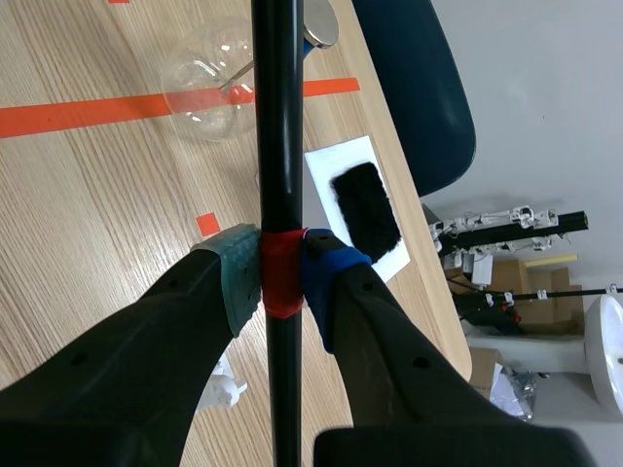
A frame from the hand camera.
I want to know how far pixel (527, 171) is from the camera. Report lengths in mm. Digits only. 1647
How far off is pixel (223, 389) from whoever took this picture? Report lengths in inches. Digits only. 11.1
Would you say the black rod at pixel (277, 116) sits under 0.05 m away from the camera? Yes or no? No.
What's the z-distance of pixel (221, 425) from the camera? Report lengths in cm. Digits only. 33.6
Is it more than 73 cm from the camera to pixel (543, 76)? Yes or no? Yes.
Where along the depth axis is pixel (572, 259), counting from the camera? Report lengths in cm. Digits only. 215.0
